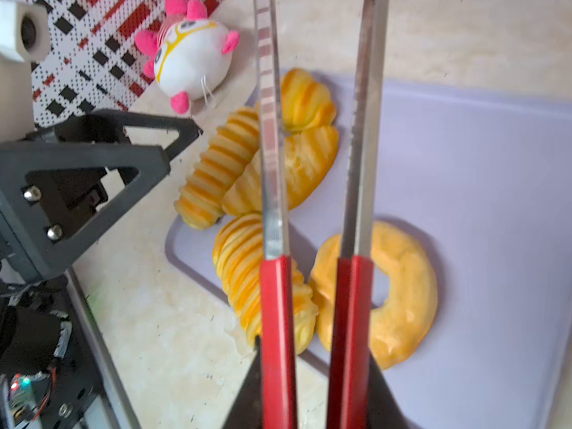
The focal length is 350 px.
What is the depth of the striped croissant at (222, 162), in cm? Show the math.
Real span ≈ 14.2 cm
Opposite edges: (189, 224), (252, 109)
Span in pixels = √((252 - 189)² + (224 - 109)²) = 131 px
Distance from the camera = focal length · real span / span in pixels = 350 · 14.2 / 131 = 37.9 cm
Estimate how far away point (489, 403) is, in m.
0.23
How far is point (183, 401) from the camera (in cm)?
32.0
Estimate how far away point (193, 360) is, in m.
0.34
